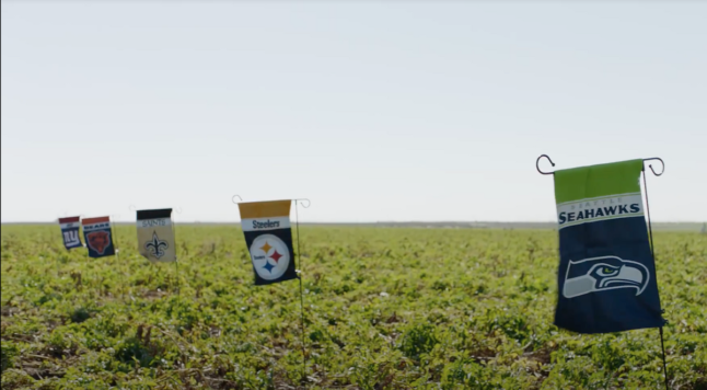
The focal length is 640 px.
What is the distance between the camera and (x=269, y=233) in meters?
10.5

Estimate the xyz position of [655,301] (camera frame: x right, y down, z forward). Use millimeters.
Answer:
(3056, 1082, 6480)

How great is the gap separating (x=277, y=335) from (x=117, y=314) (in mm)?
3754

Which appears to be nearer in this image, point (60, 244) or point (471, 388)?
point (471, 388)

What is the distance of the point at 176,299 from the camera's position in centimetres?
1433

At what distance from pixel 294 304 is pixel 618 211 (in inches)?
356

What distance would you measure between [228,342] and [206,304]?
385cm

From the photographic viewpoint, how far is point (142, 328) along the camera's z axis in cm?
1166

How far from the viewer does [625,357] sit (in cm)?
936

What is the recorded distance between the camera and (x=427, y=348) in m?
10.5

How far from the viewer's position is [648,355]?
9328mm

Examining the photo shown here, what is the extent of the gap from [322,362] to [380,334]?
1863mm

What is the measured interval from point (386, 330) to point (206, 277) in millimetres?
7838

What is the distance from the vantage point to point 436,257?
25078 millimetres

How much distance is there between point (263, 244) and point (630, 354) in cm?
590

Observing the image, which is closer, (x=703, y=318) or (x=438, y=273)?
(x=703, y=318)

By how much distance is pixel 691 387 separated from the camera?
27.5ft

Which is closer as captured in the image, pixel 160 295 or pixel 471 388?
pixel 471 388

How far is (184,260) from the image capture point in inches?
936

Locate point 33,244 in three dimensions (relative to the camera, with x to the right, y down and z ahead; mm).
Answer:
(-15818, 2461, 31594)

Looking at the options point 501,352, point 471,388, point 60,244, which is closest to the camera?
point 471,388

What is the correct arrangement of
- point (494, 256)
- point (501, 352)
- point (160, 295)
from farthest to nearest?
point (494, 256)
point (160, 295)
point (501, 352)

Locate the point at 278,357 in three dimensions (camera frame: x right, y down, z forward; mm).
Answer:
(-1268, 2748, 10812)
